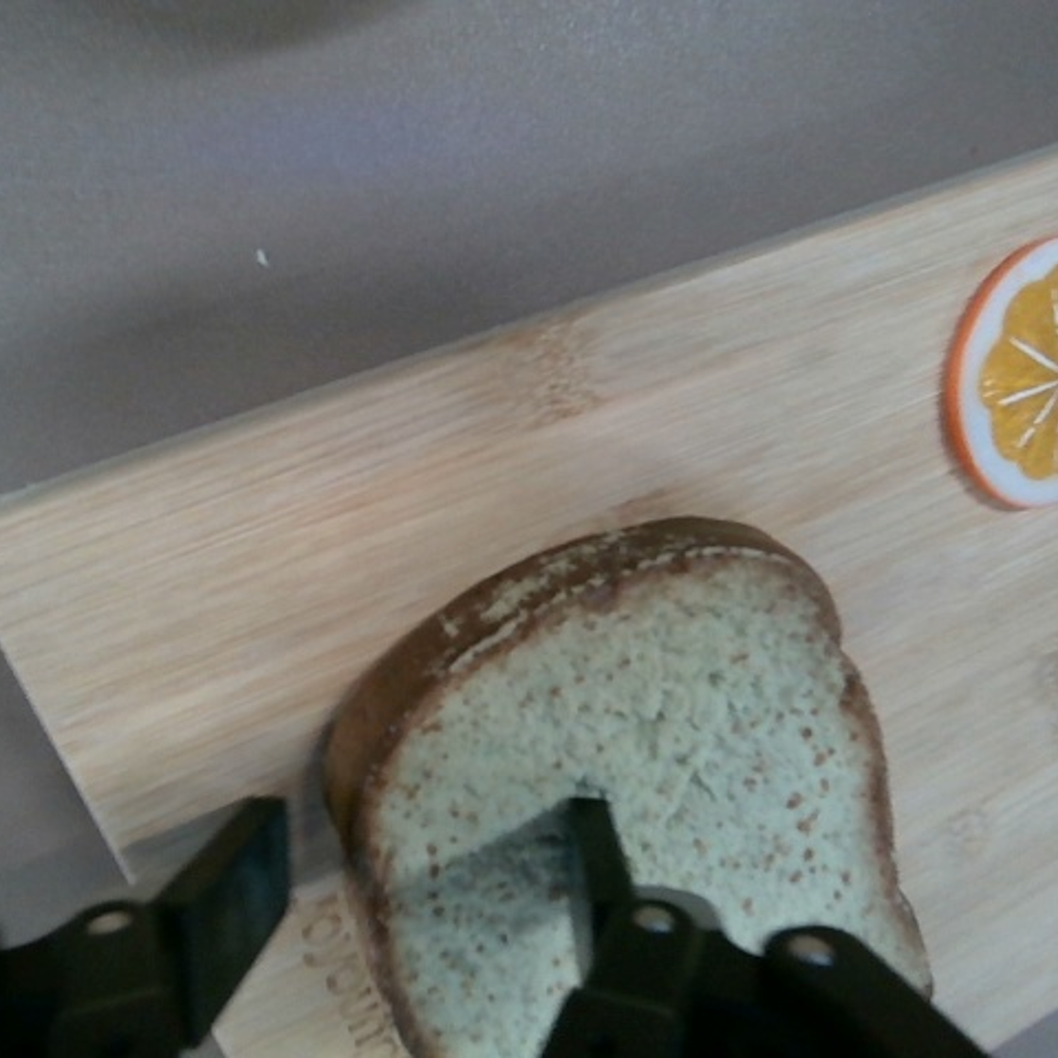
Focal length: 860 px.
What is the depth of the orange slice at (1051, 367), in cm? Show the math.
True size ≈ 5.7 cm
Edges: (1051, 239), (1051, 501)
Apparent size = 501 - 239 = 262 px
Distance = focal length · true size / apparent size = 860 · 5.7 / 262 = 18.7 cm
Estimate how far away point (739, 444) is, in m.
0.17
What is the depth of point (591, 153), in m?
0.16
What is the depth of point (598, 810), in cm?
14.8
